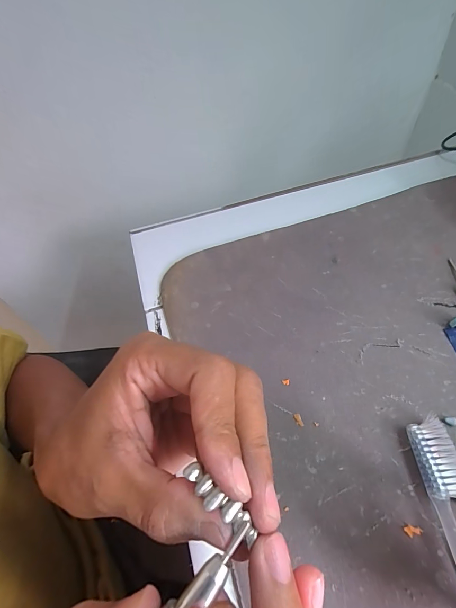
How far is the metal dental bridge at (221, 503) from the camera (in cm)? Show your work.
Edges: (184, 469), (256, 538)
Actual size ≈ 3.2 cm
Apparent size = √((256 - 184)² + (538 - 469)²) = 100 px
Focal length ≈ 300 px
Distance from the camera = focal length × actual size / apparent size = 300 × 3.2 / 100 = 9.6 cm
